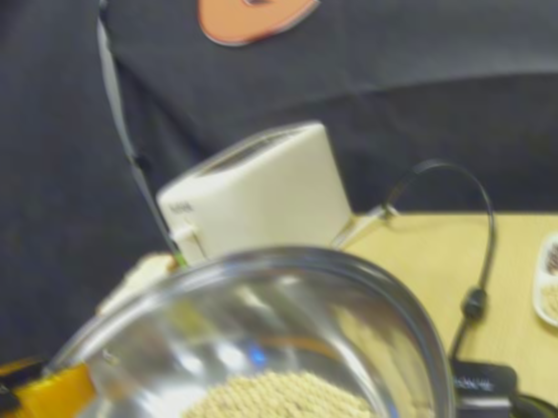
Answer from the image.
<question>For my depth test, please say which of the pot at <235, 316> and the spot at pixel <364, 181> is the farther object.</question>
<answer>the spot at pixel <364, 181></answer>
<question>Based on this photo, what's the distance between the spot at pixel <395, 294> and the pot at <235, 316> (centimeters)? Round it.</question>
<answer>13 cm</answer>
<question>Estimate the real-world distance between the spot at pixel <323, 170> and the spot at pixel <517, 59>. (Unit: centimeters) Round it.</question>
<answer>32 cm</answer>
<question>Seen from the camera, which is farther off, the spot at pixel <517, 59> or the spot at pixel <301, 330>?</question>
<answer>the spot at pixel <517, 59></answer>
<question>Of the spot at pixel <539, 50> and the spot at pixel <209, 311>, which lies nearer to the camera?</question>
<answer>the spot at pixel <209, 311></answer>
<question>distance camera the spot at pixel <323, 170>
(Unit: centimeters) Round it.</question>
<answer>51 cm</answer>
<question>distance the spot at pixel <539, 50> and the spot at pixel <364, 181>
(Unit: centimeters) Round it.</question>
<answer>37 cm</answer>
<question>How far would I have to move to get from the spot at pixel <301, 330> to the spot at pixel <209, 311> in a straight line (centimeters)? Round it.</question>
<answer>7 cm</answer>
